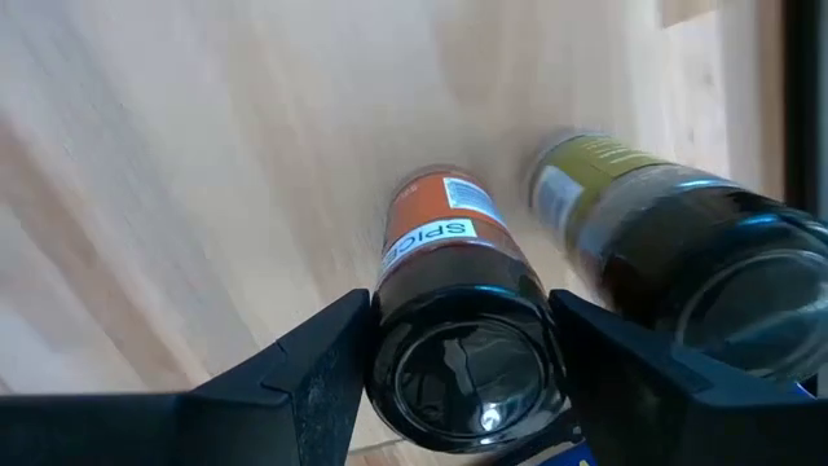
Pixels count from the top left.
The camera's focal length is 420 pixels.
For someone standing in front of the camera and facing it, is the green-labelled jar @ (x=673, y=246) to their left or right? Answer in JSON. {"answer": "left"}
If you cut out the green-labelled jar @ (x=673, y=246) and the orange-labelled spice jar @ (x=450, y=311) and pasted them in a row reversing their left-to-right order, which would be leftmost, the orange-labelled spice jar @ (x=450, y=311) or the green-labelled jar @ (x=673, y=246)? Answer in JSON. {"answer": "the green-labelled jar"}
